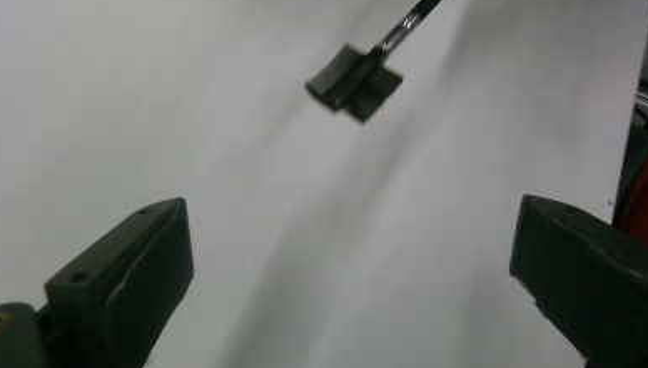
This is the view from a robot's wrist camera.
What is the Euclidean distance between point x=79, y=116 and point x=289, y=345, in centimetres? 15.2 centimetres
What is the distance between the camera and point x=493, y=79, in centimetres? 21.6 centimetres
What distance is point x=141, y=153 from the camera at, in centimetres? 17.5 centimetres
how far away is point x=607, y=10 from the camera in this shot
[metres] 0.252 metres
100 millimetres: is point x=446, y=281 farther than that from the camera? yes
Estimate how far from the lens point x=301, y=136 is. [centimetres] 18.7 centimetres
